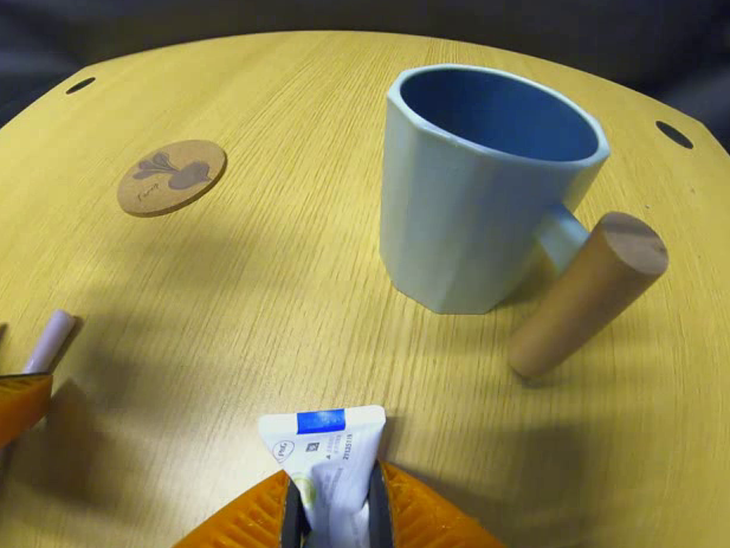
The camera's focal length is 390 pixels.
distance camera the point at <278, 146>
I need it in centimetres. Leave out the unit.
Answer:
26.2
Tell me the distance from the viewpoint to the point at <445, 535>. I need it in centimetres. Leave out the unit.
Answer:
7.9
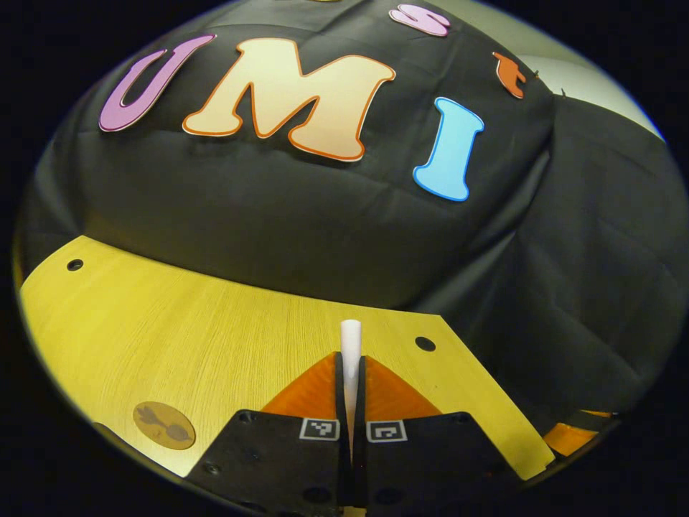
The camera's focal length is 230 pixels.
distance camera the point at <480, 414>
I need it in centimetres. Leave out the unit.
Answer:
28.9
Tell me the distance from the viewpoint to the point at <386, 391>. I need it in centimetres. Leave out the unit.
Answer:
9.3
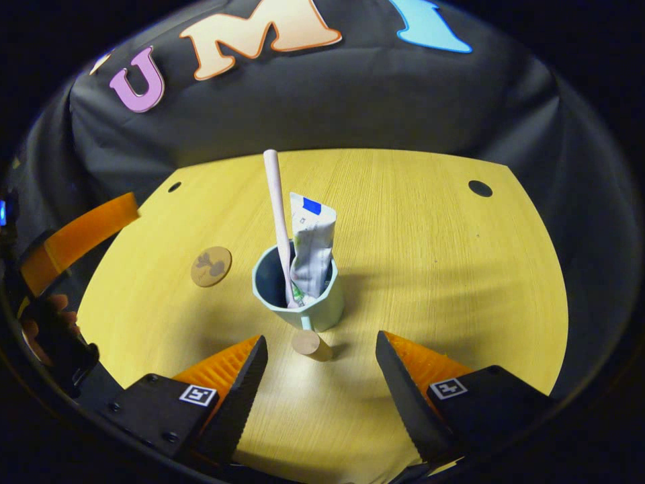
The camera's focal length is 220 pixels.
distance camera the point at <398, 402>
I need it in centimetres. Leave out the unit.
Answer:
7.8
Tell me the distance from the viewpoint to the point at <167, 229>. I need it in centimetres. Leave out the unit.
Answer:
44.3
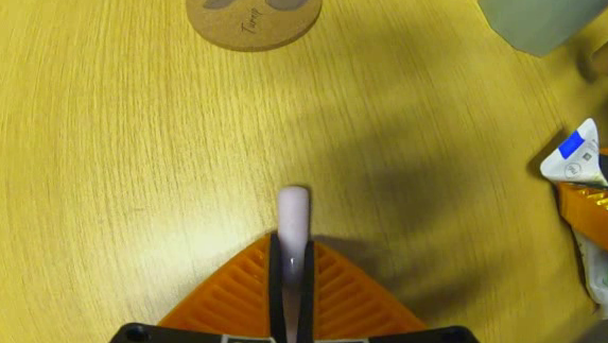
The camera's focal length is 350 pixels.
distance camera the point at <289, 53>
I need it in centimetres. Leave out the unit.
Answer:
18.9
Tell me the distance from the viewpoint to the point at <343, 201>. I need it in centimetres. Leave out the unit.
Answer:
18.0
